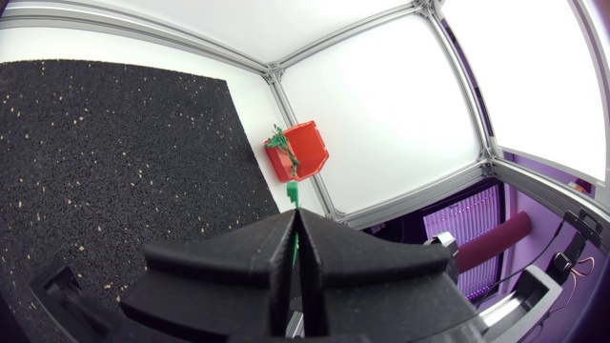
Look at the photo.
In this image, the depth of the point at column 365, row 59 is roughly 0.77 m.
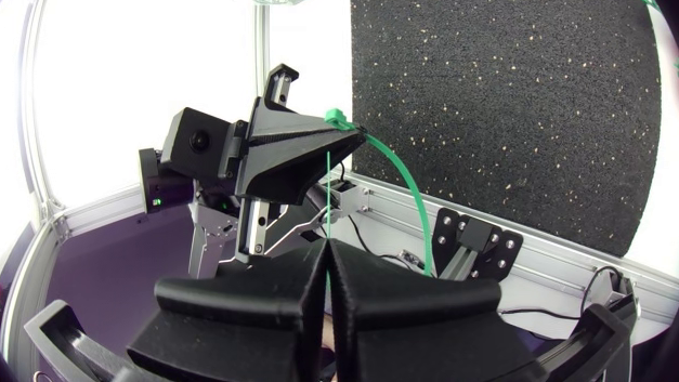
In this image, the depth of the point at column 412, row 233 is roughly 0.46 m.
